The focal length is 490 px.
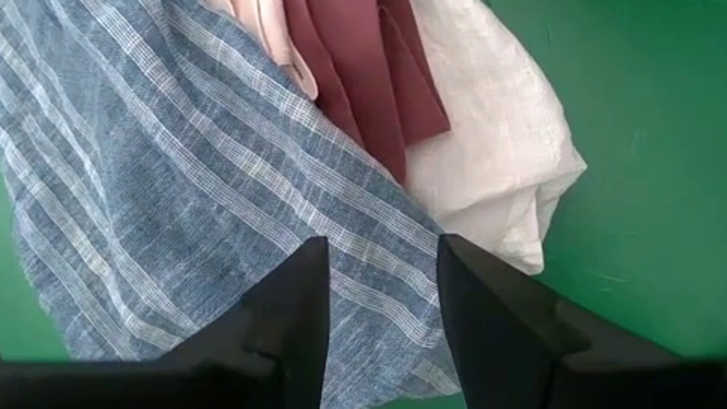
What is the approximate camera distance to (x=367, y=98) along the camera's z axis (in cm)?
19.3

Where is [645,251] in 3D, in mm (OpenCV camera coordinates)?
(139, 23, 247)

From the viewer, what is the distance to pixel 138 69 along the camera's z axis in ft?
0.594

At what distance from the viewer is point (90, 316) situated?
0.743ft

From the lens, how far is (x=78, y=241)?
230 mm

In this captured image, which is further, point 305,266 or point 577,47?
point 577,47

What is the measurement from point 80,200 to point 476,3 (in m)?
0.203

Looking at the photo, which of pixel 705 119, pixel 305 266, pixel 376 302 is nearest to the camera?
pixel 305 266

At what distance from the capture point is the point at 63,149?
0.751ft

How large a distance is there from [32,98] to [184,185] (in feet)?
0.375

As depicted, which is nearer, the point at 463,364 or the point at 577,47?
the point at 463,364

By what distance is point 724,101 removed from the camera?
236mm

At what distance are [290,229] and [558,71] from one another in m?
0.164

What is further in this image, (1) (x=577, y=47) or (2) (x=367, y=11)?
(1) (x=577, y=47)

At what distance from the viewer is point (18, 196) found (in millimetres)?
238

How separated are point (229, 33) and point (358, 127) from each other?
2.44 inches

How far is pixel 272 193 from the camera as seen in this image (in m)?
0.185

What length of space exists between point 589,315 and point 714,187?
0.709 feet

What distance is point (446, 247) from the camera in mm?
100

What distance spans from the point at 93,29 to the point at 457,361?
7.20 inches

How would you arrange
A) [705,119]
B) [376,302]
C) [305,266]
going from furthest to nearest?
[705,119] → [376,302] → [305,266]

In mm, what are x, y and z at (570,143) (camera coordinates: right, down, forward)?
(86, -26, 205)

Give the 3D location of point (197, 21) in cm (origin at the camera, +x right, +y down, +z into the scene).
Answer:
(-6.6, -7.2, 18.5)
